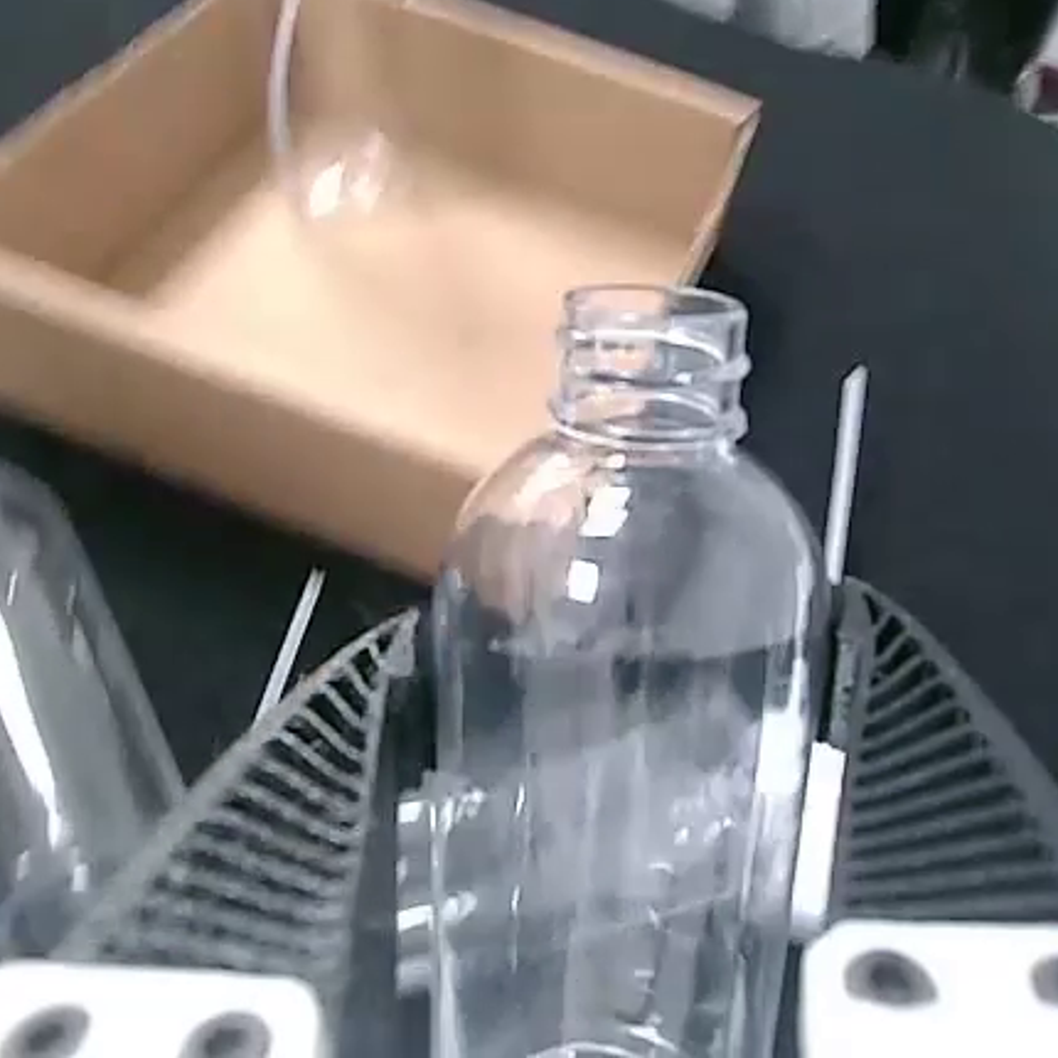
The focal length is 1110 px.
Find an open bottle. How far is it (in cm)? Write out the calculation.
Position in the image: (616, 665)
Opposite edges: (434, 662), (809, 692)
Apparent size = √((809 - 434)² + (692 - 662)²) = 376 px
Real size ≈ 4.1 cm
Depth = focal length · real size / apparent size = 1110 · 4.1 / 376 = 12.1 cm
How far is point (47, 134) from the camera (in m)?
0.264
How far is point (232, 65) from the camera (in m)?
0.326
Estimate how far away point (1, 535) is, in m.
0.228
